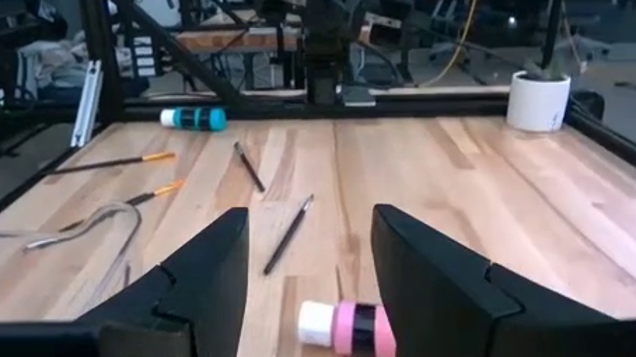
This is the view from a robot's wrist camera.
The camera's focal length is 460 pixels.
What's the distance from my viewpoint to the pink bottle seen at [349, 326]?
=> 11.5 inches.
Which one is farther, camera-wise: the point at [105, 38] or the point at [458, 167]?
=> The point at [105, 38].
Compared with the point at [84, 347], is the point at [493, 256] farther from the camera?
=> Yes.
Which of the point at [335, 133] and the point at [121, 181] is at the front, depth-wise?
=> The point at [121, 181].
For this image, determine the depth of the point at [444, 255].
=> 3.2 inches.
